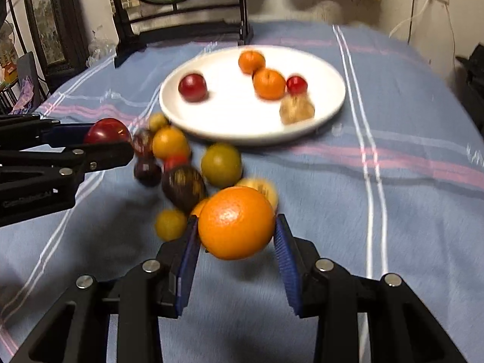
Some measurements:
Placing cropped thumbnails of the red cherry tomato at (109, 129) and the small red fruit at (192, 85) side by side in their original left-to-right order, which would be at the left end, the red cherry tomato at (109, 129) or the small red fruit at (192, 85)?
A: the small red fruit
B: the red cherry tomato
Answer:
B
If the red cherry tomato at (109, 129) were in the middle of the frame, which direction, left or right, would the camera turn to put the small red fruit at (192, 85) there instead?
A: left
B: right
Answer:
B
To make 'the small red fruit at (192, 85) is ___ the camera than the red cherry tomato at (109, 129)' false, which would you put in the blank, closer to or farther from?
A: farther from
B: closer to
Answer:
B
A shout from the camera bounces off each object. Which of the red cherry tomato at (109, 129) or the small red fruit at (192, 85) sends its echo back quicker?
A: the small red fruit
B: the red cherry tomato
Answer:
B
